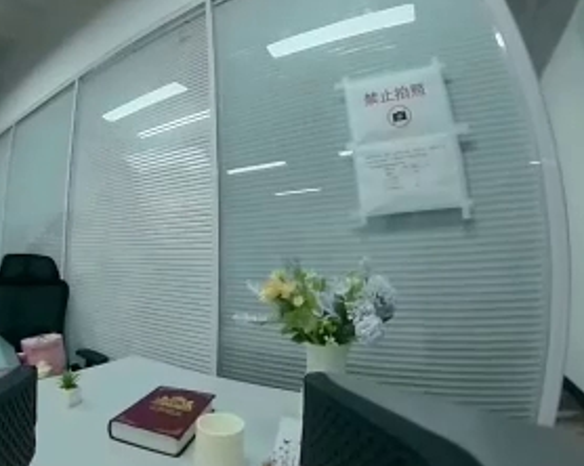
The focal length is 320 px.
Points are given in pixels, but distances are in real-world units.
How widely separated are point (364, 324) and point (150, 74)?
1533mm

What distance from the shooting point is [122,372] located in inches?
34.31

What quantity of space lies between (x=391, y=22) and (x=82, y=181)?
1.667 m

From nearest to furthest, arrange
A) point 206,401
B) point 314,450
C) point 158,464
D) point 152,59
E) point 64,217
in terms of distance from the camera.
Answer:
point 314,450, point 158,464, point 206,401, point 152,59, point 64,217

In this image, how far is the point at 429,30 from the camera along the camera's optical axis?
991 mm

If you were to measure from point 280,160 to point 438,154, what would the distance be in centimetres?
50.5

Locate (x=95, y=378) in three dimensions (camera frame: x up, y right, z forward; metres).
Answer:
(-0.454, -0.549, 0.774)

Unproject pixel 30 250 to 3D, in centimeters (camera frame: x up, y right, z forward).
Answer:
(-14.5, -176.2, 168.3)

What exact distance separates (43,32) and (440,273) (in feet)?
10.654

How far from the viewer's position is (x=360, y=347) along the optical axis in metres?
1.019

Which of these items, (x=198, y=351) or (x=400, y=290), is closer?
(x=400, y=290)

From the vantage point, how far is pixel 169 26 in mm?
1365

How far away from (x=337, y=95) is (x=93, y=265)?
4.574ft

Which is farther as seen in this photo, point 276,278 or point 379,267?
point 379,267

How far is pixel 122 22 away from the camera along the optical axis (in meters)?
1.491

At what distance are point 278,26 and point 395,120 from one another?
607mm

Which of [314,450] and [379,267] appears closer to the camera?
[314,450]

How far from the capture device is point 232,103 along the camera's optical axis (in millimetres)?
1211

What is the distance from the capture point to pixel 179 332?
1223 mm

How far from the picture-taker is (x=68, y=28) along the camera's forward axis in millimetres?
1725

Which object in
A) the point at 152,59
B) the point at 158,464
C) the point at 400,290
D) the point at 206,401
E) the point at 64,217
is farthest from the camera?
the point at 64,217

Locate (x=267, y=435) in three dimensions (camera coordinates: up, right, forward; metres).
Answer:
(-0.421, -0.025, 0.620)

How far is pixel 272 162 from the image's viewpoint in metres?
1.145
